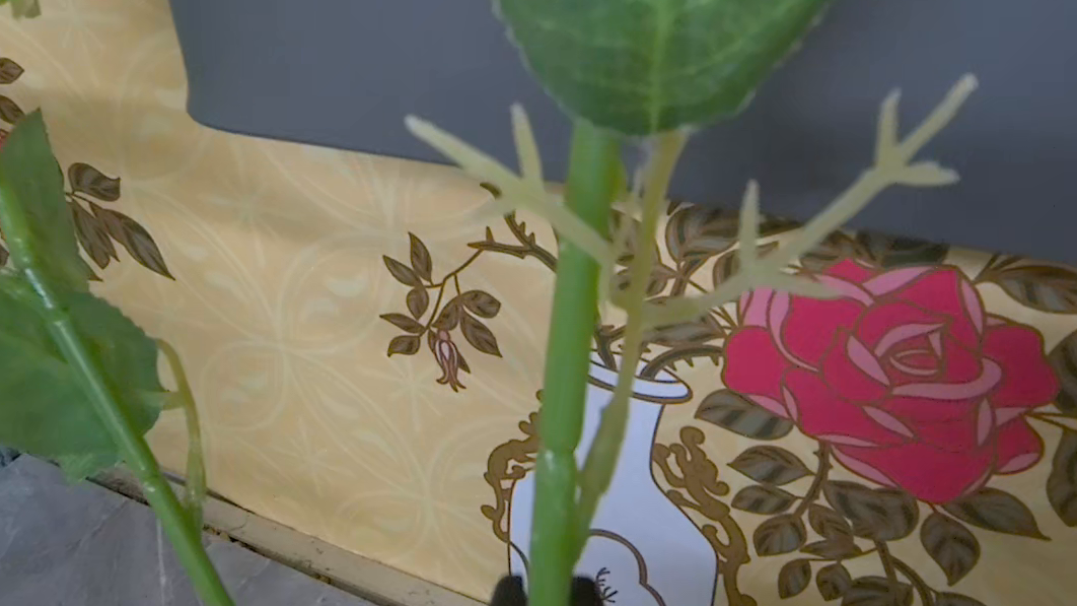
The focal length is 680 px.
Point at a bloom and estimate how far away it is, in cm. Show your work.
Location: (901, 377)
Edges: (795, 296), (1037, 460)
Apparent size = √((1037 - 795)² + (460 - 296)²) = 292 px
Physical size ≈ 11.4 cm
Distance from the camera = focal length · physical size / apparent size = 680 · 11.4 / 292 = 26.5 cm
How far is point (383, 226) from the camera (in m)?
0.357
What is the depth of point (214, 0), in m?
0.125
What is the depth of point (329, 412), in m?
0.443
